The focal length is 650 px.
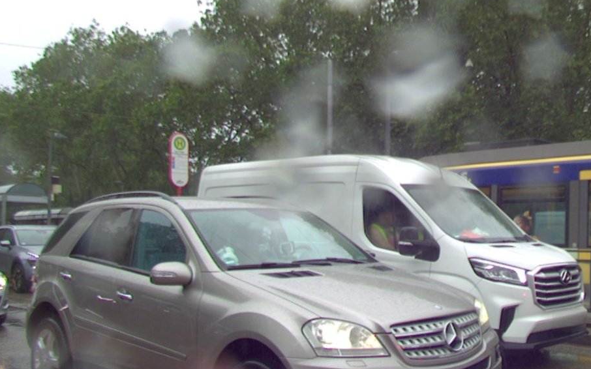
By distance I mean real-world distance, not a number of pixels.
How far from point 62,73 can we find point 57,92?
844 centimetres

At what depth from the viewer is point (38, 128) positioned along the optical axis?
63.4m

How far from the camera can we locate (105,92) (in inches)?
2255

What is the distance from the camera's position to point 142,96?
55221mm

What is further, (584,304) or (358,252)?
(584,304)

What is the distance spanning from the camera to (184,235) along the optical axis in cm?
473

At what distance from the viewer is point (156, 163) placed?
2380 inches

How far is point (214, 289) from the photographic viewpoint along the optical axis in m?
4.31

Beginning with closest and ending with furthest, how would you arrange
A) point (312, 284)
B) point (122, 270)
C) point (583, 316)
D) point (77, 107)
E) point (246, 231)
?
point (312, 284) → point (122, 270) → point (246, 231) → point (583, 316) → point (77, 107)

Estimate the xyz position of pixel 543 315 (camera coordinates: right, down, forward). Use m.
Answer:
(2.48, 1.28, 6.19)

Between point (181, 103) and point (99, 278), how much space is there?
134ft

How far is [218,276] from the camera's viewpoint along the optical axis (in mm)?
4247

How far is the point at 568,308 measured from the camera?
6481 mm

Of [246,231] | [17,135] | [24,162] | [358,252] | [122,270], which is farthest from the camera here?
[24,162]

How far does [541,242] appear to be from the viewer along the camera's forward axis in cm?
737

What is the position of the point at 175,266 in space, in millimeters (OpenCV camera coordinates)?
(-779, 538, 4474)

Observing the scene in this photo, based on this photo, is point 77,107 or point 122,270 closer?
point 122,270

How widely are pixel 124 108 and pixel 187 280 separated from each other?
2072 inches

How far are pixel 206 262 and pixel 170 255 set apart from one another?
32 cm

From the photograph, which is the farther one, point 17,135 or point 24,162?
point 24,162

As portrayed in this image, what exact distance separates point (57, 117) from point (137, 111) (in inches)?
257

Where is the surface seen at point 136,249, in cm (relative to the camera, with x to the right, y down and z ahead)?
(-118, 49, 514)

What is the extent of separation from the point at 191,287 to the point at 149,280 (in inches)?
18.1
